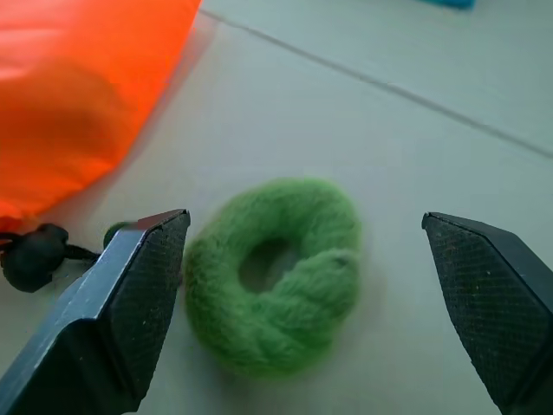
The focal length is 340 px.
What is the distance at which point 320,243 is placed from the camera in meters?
0.115

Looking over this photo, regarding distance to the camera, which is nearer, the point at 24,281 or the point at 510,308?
the point at 510,308

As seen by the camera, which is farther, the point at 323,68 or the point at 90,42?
the point at 323,68

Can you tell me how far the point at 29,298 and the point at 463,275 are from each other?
0.434 ft

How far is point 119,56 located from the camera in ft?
0.502

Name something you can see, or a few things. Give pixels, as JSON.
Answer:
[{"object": "fuzzy green ring", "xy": [276, 269]}]

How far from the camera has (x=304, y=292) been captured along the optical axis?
0.097 meters

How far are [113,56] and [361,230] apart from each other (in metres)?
0.130

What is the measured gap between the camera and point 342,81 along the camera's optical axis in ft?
0.659

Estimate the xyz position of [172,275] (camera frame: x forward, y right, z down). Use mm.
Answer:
(86, -26, 17)

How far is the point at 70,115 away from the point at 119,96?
25 mm

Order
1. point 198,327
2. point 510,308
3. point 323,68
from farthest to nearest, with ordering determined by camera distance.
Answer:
1. point 323,68
2. point 198,327
3. point 510,308

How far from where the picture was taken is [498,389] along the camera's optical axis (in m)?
0.069

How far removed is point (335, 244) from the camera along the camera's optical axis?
0.112 meters

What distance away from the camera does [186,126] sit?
0.546 feet

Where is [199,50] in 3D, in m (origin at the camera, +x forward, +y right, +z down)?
(0.209, -0.047, -0.096)

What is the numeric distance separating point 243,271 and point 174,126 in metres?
0.086

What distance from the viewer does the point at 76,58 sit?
135 mm
